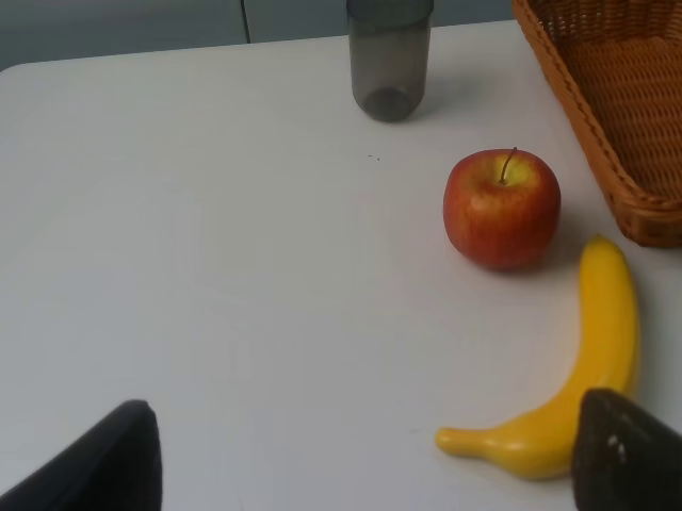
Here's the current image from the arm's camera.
[request] hey which is further back, the spot at pixel (x=351, y=325) or the spot at pixel (x=589, y=37)
[reply] My answer is the spot at pixel (x=589, y=37).
[request] Estimate the distance between the camera and the spot at pixel (x=399, y=176).
[reply] Close to 51.9cm.
[request] Quick one: the spot at pixel (x=572, y=89) nearer the lens than the spot at pixel (x=510, y=408)?
[reply] no
[request] For this image, determine the depth of the spot at pixel (x=210, y=476).
[reply] It's about 37.0cm away.
[request] What's the camera depth reading for the spot at pixel (x=222, y=341)?
[reply] 42.5cm from the camera.
[request] What's the distance between the spot at pixel (x=399, y=176) and the spot at pixel (x=210, y=476)?
[reply] About 27.0cm, straight-line.
